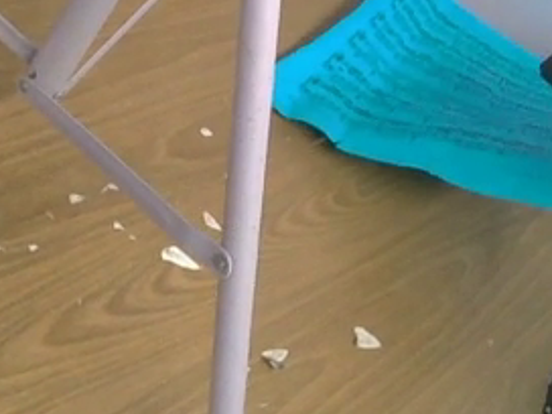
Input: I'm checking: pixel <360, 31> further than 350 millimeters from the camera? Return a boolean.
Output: true
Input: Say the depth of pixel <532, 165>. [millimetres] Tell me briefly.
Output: The estimated depth of pixel <532, 165> from the camera is 539 millimeters.
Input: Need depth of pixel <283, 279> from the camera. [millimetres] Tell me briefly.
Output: Looking through the camera, pixel <283, 279> is about 457 millimeters away.
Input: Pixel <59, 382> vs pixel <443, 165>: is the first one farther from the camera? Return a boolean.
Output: false
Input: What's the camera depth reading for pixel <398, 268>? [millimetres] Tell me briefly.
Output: Along the camera's viewing axis, pixel <398, 268> is 515 millimeters out.
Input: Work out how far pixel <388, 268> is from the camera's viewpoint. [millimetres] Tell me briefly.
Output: The distance between the lens and pixel <388, 268> is 509 millimeters.
